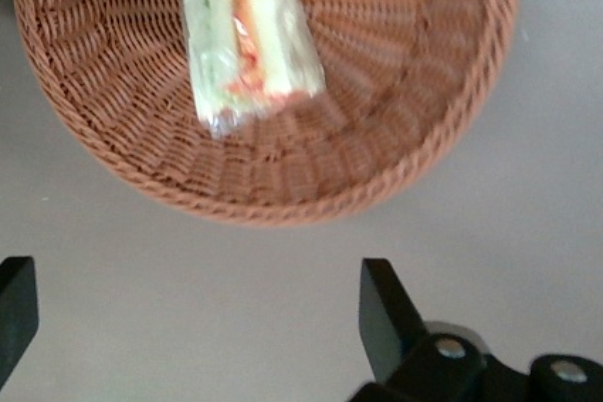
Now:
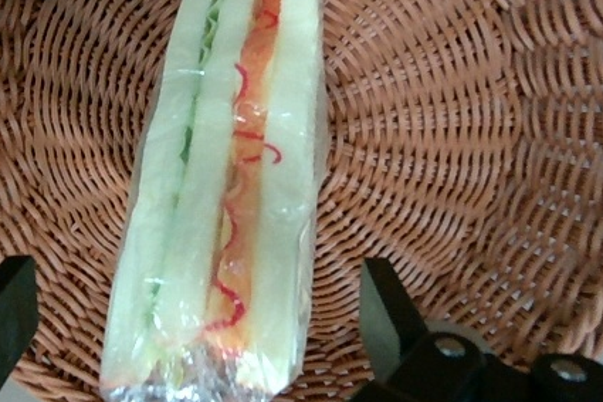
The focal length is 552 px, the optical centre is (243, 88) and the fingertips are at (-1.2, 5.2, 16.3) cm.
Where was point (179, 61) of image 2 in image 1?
out of view
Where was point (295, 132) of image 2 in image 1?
out of view
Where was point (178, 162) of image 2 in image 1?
[203, 7]
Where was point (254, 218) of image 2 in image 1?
[251, 15]
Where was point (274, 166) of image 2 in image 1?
out of view
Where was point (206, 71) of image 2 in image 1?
out of view
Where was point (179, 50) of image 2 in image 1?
out of view
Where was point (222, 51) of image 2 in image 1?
out of view
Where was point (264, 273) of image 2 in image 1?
[263, 37]
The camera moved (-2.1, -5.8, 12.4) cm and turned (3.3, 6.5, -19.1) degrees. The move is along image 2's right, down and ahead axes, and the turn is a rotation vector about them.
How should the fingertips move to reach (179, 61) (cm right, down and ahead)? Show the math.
Match in image 1: out of view, so can't triangulate
Depth ≈ 18.3 cm
Right of the camera = (x - centre x) · depth / focal length = (179 - 243) · 18.3 / 552 = -2.1 cm
Down from the camera = (y - centre y) · depth / focal length = (61 - 88) · 18.3 / 552 = -0.9 cm
From the fingertips = (right, down, depth) - fingertips = (-2.1, -0.9, 18.3) - (-1.2, 5.2, 16.3) = (-0.9, -6.1, 2.0) cm
Would closing now pinch that exact spot? no
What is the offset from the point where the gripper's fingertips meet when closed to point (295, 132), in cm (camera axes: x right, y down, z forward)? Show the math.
Match in image 1: out of view, so can't triangulate
Depth ≈ 16.3 cm
Right of the camera = (x - centre x) · depth / focal length = (295 - 243) · 16.3 / 552 = 1.5 cm
Down from the camera = (y - centre y) · depth / focal length = (132 - 88) · 16.3 / 552 = 1.3 cm
From the fingertips = (right, down, depth) - fingertips = (1.5, 1.3, 16.3) - (-1.2, 5.2, 16.3) = (2.7, -3.9, 0.0) cm
Would closing now pinch that exact spot? no
